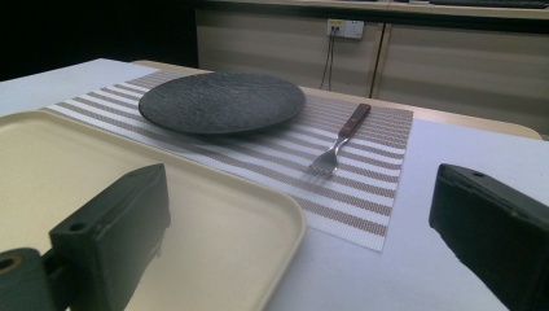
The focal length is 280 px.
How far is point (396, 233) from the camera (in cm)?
19.8
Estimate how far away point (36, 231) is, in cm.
19.3
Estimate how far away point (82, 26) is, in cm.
85.3
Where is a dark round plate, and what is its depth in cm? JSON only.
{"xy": [220, 101], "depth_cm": 38.8}
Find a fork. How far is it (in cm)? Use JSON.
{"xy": [339, 139], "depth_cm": 31.1}
